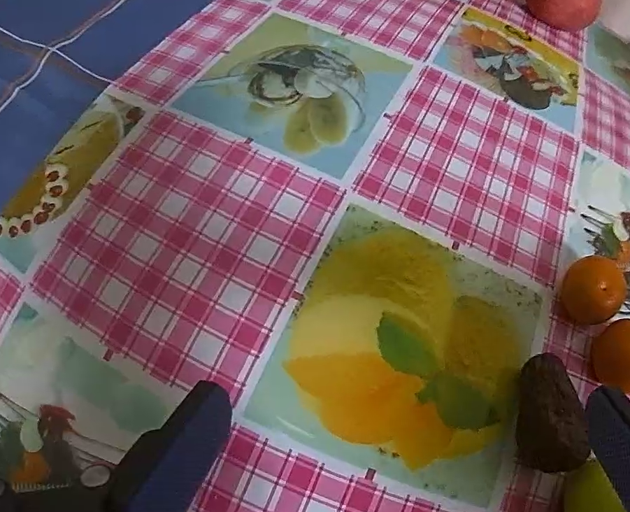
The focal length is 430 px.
Using depth, how far is the avocado located at (549, 424) from the point at (70, 70)? Use a full sentence.
=> The direct distance between the avocado located at (549, 424) and the point at (70, 70) works out to 34.3 cm.
Using depth, how far is the checked tablecloth located at (231, 243) from the point at (63, 385)? Use a full sentence.
=> The direct distance between the checked tablecloth located at (231, 243) and the point at (63, 385) works out to 10.4 cm.
Using depth, how far is the point at (396, 456) from the point at (221, 256)? Use a full sentence.
=> The direct distance between the point at (396, 456) and the point at (221, 256) works out to 11.7 cm.
Using depth, how far is the point at (428, 493) from the point at (352, 319)? Use a full sentence.
=> The direct distance between the point at (428, 493) and the point at (352, 319) works out to 8.3 cm.
I'd like the distance from the camera to the checked tablecloth located at (231, 243). Use a full sentence.
=> The picture puts the checked tablecloth located at (231, 243) at a depth of 20.0 cm.
